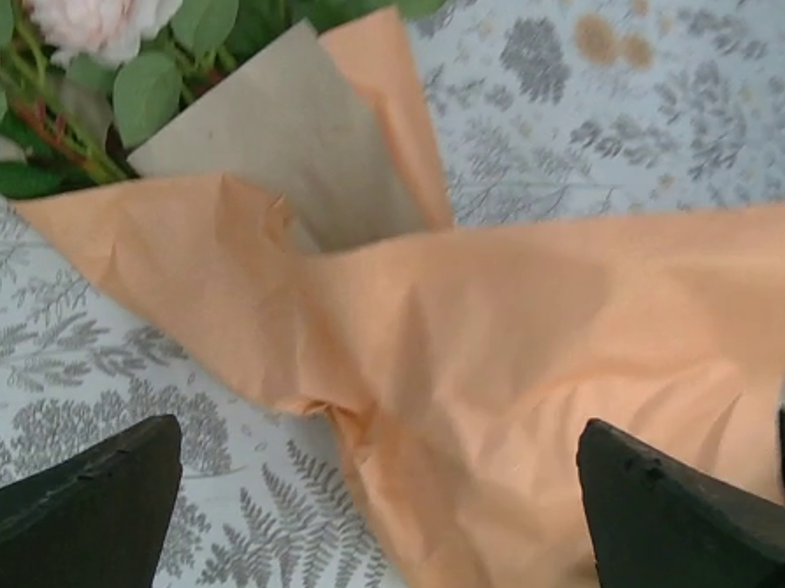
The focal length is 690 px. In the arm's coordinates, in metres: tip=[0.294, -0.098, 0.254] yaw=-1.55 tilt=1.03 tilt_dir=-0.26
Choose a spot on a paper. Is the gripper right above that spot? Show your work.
Paper: pixel (457, 353)
Going straight down, the gripper lands at: (193, 420)
Offset right in the picture: about 0.063 m
Offset up in the picture: about 0.025 m
Picture right, in the arm's axes = (cos(yaw), sin(yaw)) = (cos(-1.55), sin(-1.55)) = (0.021, -1.000)
Picture up, in the arm's axes = (-sin(yaw), cos(yaw)) = (1.000, 0.021)
Move = offset right * picture right + offset up * picture up = 0.063 * (0.021, -1.000) + 0.025 * (1.000, 0.021) = (0.026, -0.062) m
Target = tip + move = (0.294, -0.098) + (0.026, -0.062) = (0.320, -0.160) m
Length of the move = sqrt(0.026^2 + (-0.062)^2) = 0.067 m
Lined up (within 0.02 m)? 0.067 >= 0.02, so no
